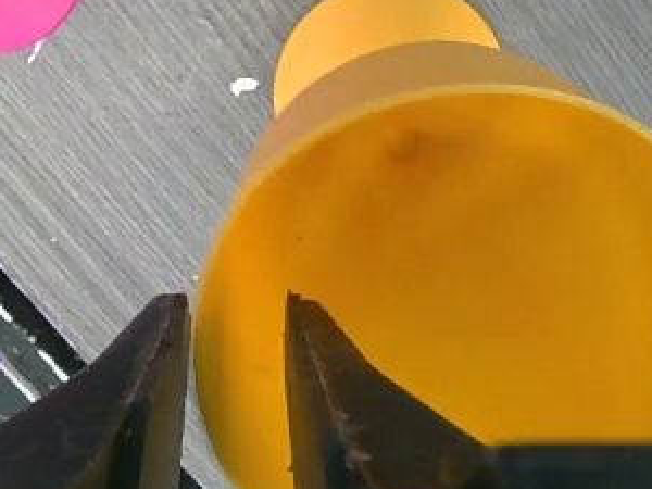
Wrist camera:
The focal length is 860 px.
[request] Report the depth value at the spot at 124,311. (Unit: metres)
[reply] About 0.313 m
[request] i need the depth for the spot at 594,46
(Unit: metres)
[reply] About 0.271 m
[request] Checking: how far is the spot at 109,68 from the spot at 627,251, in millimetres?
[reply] About 182 mm
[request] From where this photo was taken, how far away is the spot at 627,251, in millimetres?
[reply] About 159 mm
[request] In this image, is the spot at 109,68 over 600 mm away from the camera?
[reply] No
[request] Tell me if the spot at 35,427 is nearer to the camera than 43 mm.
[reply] No
